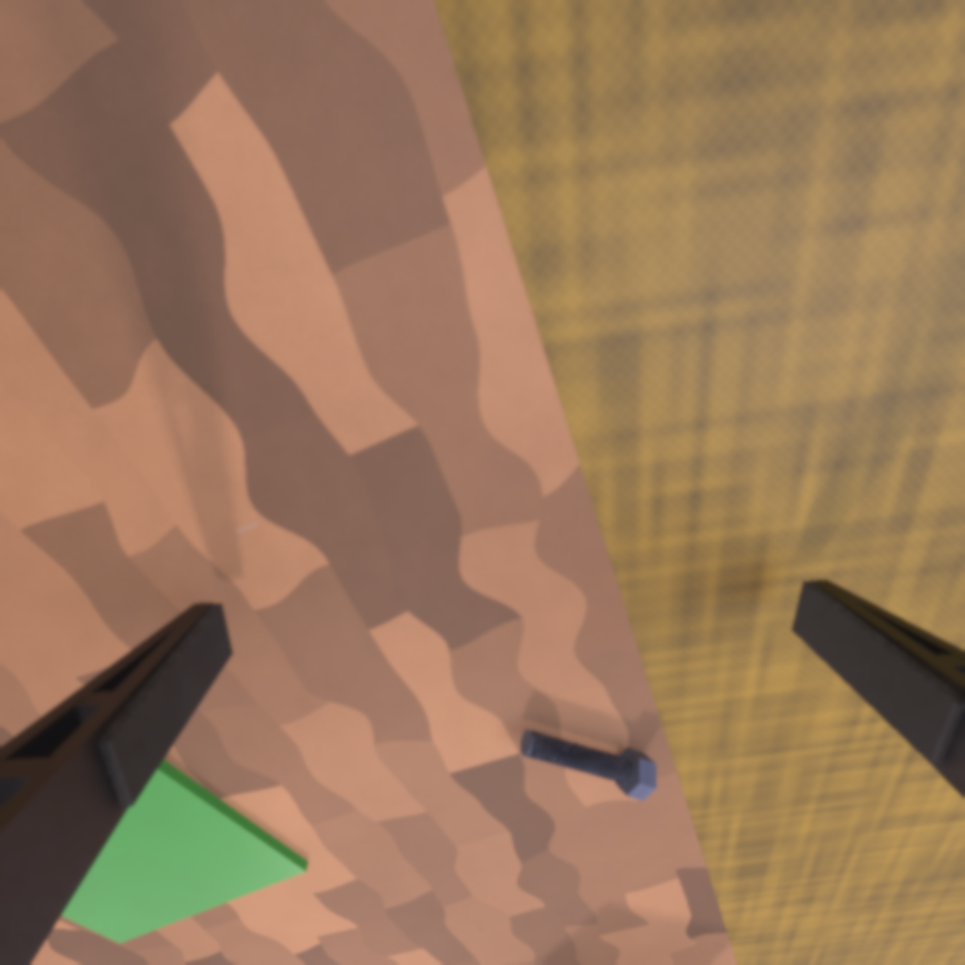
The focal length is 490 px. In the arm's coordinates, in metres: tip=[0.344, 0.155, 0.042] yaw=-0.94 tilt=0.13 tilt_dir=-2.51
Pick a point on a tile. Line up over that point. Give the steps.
Tile: pixel (176, 860)
Where the gripper would land: (514, 592)
Error right in the image ≈ -0.092 m
Error up in the image ≈ -0.087 m
Image right, in the arm's axes = (cos(yaw), sin(yaw)) = (cos(-0.94), sin(-0.94)) = (0.590, -0.808)
Image up, in the arm's axes = (-sin(yaw), cos(yaw)) = (0.808, 0.590)
Move = error right * image right + error up * image up = -0.092 * (0.590, -0.808) + (-0.087) * (0.808, 0.590) = (-0.125, 0.023) m
Goal = tip + move = (0.344, 0.155) + (-0.125, 0.023) = (0.219, 0.178) m
Length of the move = sqrt((-0.125)^2 + 0.023^2) = 0.127 m
Lined up already (within 0.02 m)? 0.127 >= 0.02, so no
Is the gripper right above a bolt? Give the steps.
Bolt: pixel (590, 760)
Where the gripper would land: (514, 592)
Error right in the image ≈ 0.018 m
Error up in the image ≈ -0.047 m
Image right, in the arm's axes = (cos(yaw), sin(yaw)) = (cos(-0.94), sin(-0.94)) = (0.590, -0.808)
Image up, in the arm's axes = (-sin(yaw), cos(yaw)) = (0.808, 0.590)
Move = error right * image right + error up * image up = 0.018 * (0.590, -0.808) + (-0.047) * (0.808, 0.590) = (-0.027, -0.042) m
Goal = tip + move = (0.344, 0.155) + (-0.027, -0.042) = (0.317, 0.113) m
Length of the move = sqrt((-0.027)^2 + (-0.042)^2) = 0.050 m
Lined up (within 0.02 m)? 0.050 >= 0.02, so no
